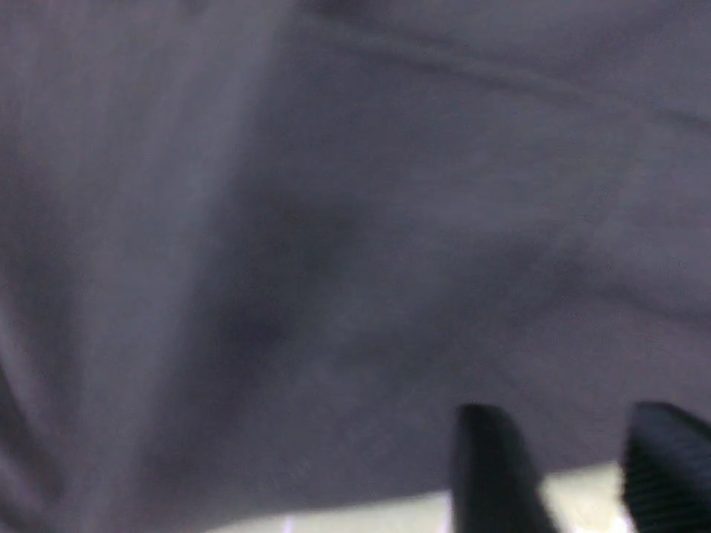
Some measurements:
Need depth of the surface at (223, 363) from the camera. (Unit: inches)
8.1in.
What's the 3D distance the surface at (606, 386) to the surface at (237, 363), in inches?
4.2in.
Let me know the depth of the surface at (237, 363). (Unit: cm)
20.6cm.
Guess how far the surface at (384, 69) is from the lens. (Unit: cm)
18.8cm.
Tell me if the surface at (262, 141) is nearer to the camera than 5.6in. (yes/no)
No.
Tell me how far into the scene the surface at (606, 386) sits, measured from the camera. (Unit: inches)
7.6in.
